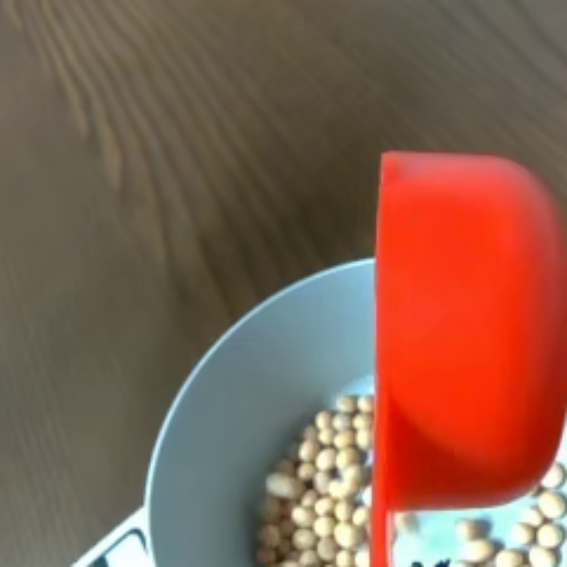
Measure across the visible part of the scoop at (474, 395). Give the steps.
Physical span ≈ 2.9 cm
Edges: (377, 394), (566, 397)
Apparent span = √((566 - 377)² + (397 - 394)²) = 189 px
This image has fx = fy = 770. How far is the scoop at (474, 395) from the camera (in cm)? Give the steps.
Distance from the camera = focal length · physical span / apparent span = 770 · 2.9 / 189 = 11.8 cm
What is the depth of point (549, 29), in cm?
36.5
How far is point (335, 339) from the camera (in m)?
0.232
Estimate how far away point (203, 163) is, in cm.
39.8
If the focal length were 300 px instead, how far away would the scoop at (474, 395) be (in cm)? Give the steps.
Distance from the camera = focal length · physical span / apparent span = 300 · 2.9 / 189 = 4.6 cm
